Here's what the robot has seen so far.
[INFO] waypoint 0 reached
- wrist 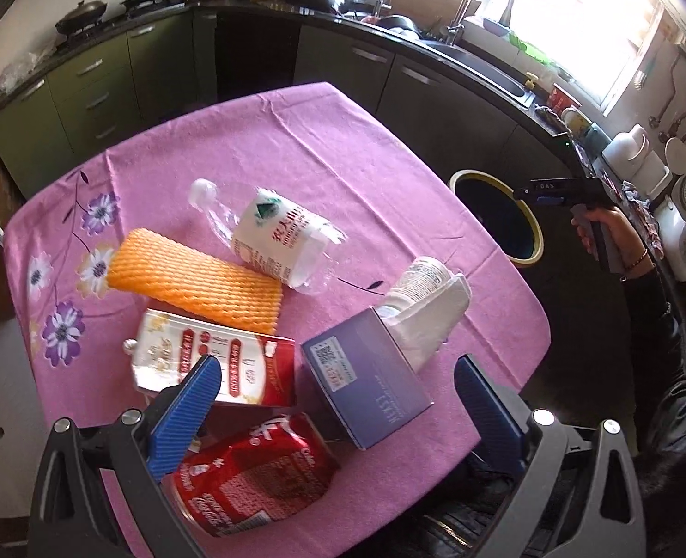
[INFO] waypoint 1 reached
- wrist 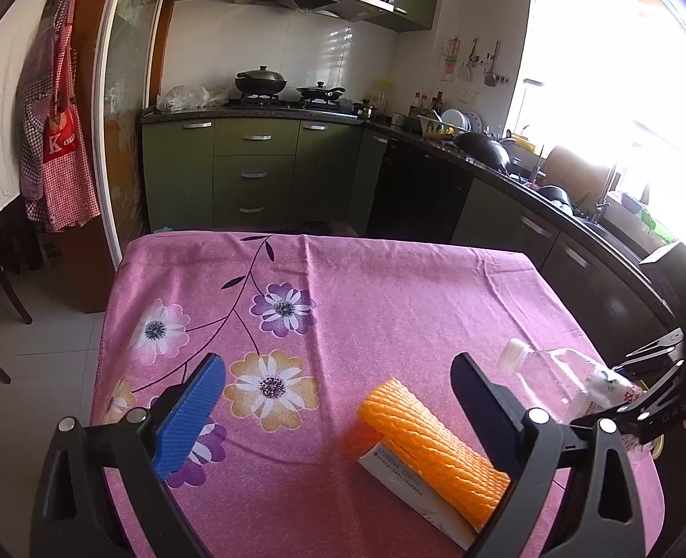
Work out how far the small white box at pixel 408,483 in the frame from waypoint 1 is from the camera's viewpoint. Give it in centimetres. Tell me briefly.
Estimated at 13.4 centimeters.
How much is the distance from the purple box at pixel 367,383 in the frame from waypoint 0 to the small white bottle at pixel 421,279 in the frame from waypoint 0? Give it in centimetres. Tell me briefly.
Straight line: 11.6 centimeters.
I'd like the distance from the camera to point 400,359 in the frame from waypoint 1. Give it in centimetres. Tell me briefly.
Somewhere near 24.5 centimeters.
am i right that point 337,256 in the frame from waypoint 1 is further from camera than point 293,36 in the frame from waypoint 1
No.
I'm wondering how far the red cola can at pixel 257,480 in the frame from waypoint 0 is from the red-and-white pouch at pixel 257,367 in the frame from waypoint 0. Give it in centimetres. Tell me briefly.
Around 7.9 centimeters.
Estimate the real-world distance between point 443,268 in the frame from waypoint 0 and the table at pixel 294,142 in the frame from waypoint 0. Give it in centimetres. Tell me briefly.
Best guess: 26.9 centimeters.
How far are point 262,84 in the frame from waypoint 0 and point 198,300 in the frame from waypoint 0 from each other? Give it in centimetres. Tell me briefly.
I get 124.1 centimeters.
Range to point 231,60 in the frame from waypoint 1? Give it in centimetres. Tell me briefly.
133.5 centimeters from the camera.
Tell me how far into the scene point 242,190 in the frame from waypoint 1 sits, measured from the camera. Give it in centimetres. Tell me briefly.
It's about 147.2 centimeters away.
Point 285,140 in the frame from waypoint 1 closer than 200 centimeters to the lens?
Yes.
